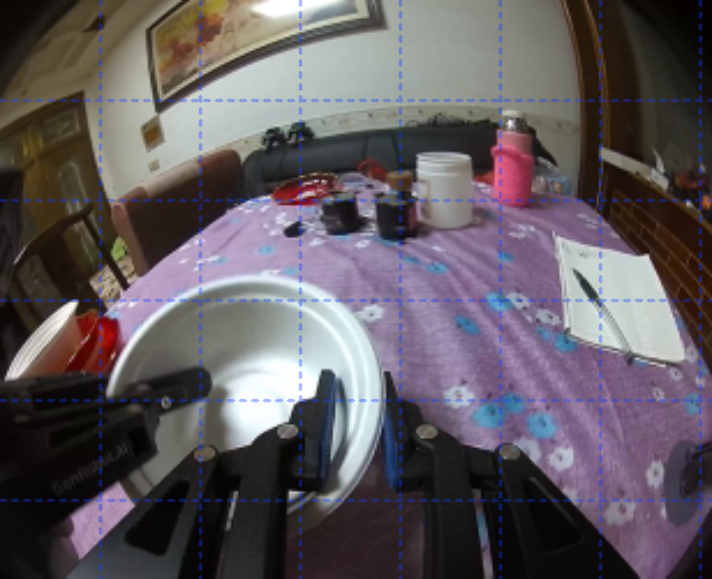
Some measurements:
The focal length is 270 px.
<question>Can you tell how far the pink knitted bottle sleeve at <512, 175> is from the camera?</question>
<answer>approx. 38.6 centimeters</answer>
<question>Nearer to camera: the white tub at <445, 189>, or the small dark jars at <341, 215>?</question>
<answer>the white tub</answer>
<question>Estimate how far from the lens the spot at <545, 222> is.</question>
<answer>approx. 35.8 centimeters</answer>
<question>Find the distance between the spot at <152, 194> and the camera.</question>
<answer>approx. 104.6 centimeters</answer>
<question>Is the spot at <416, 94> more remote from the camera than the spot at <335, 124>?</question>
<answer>no</answer>
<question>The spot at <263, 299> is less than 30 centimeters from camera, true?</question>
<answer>yes</answer>
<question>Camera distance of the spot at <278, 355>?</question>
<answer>approx. 15.0 centimeters</answer>
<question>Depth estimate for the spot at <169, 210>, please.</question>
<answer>approx. 118.2 centimeters</answer>
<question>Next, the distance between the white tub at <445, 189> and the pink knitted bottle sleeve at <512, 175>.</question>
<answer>approx. 17.8 centimeters</answer>
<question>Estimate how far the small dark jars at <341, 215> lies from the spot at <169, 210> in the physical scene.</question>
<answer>approx. 131.1 centimeters</answer>
